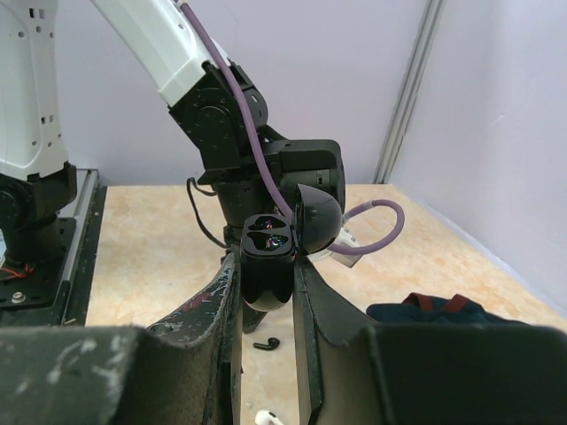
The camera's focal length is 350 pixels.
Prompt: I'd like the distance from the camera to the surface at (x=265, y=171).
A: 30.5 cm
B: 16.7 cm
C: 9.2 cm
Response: A

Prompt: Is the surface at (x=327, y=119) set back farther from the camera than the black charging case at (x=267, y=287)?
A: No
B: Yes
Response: B

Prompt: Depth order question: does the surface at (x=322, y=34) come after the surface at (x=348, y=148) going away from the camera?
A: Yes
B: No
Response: B

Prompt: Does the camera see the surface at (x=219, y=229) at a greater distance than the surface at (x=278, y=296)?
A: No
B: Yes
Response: B

